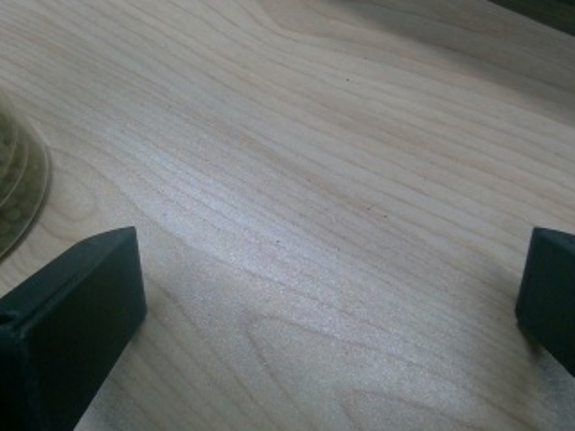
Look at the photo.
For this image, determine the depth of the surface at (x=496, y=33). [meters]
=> 0.159 meters
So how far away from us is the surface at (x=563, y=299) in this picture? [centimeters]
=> 7.5 centimeters
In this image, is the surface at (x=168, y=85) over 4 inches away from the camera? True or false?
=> True
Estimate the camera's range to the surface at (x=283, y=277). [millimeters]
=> 118 millimeters
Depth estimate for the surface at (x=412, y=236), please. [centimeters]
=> 12.0 centimeters
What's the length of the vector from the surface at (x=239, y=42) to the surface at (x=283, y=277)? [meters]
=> 0.101 meters
